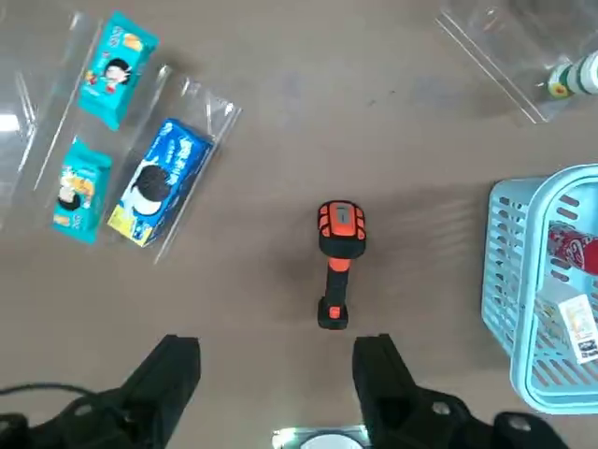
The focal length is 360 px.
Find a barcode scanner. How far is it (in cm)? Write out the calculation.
Pixel: (336, 263)
Edge pixels: (341, 200), (341, 328)
Size in pixels = 328 - 200 = 128 px
Actual size ≈ 20.1 cm
Distance = focal length × actual size / size in pixels = 360 × 20.1 / 128 = 56.5 cm
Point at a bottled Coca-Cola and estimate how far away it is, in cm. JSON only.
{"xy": [572, 249], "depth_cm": 50.5}
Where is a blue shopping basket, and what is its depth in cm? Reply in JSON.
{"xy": [505, 271], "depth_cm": 52.3}
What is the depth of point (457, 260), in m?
0.606
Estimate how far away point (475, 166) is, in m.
0.568
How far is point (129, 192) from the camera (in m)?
0.501
